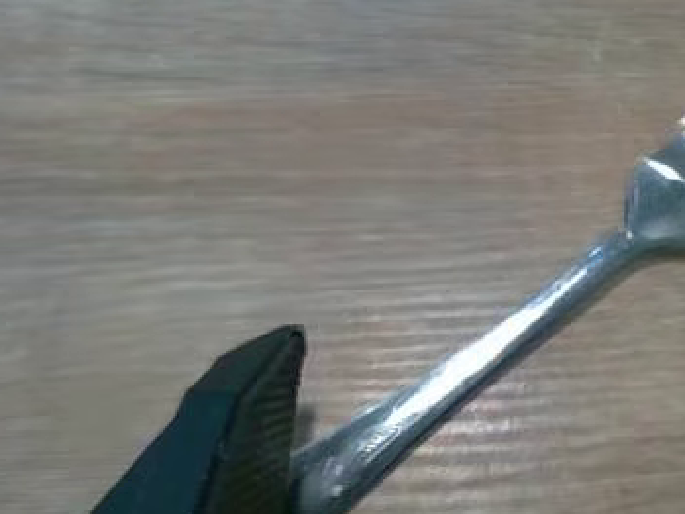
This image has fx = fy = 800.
The depth of point (x=554, y=228) is 128 millimetres.
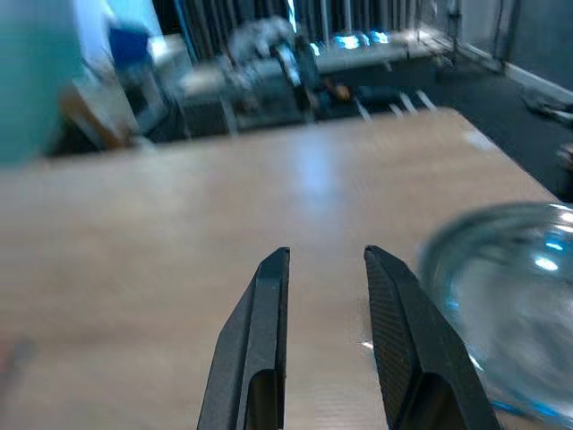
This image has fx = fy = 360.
The depth of point (x=457, y=175) is 437 millimetres.
